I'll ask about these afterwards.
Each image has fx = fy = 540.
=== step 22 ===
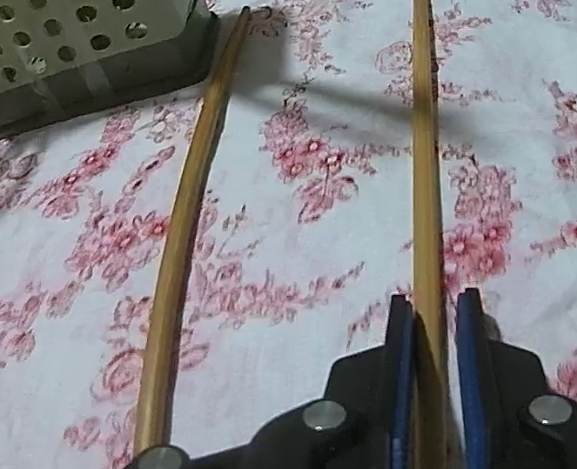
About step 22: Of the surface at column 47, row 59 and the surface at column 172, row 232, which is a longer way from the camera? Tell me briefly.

The surface at column 47, row 59, I'd say.

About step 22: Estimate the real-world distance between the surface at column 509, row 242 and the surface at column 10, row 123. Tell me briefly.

Just about 0.239 meters.

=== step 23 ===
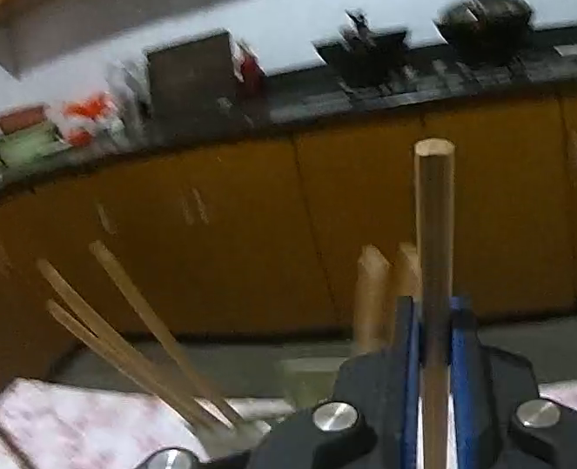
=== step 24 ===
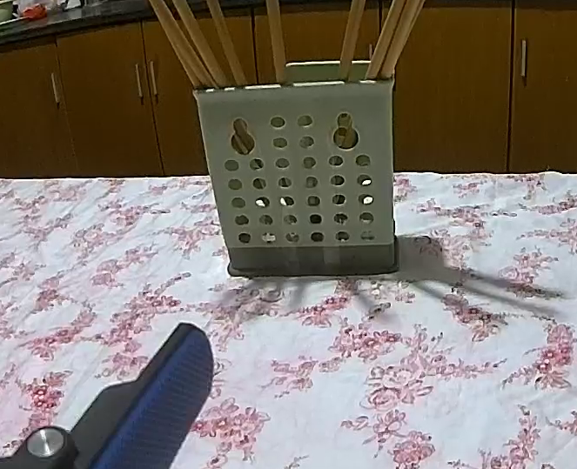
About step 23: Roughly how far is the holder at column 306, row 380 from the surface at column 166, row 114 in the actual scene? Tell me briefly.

2.034 meters

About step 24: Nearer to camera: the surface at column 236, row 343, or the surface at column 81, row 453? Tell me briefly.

Closer: the surface at column 81, row 453

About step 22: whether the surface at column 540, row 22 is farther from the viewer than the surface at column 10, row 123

Nope.

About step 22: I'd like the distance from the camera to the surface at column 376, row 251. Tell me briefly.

Approximately 0.149 meters.

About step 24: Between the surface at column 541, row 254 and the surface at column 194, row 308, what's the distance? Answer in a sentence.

I'd say 0.268 meters.

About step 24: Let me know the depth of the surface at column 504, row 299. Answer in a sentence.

The camera is 0.344 meters from the surface at column 504, row 299.

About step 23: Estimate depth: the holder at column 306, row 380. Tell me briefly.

Estimated at 0.361 meters.

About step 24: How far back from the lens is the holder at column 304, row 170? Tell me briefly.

Around 0.365 meters.

